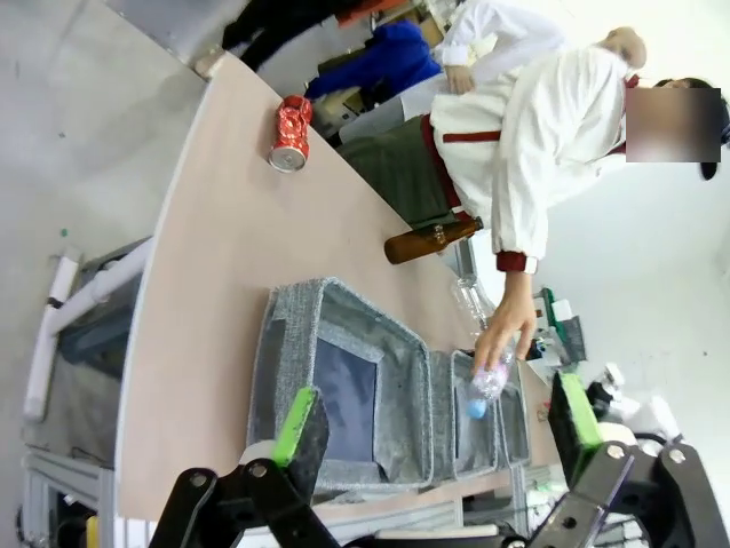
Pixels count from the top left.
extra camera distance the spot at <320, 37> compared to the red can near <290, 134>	2.23m
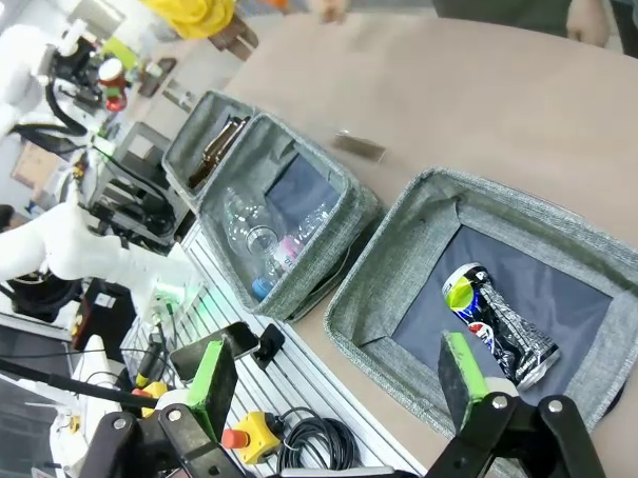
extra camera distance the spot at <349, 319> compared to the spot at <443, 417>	0.12m
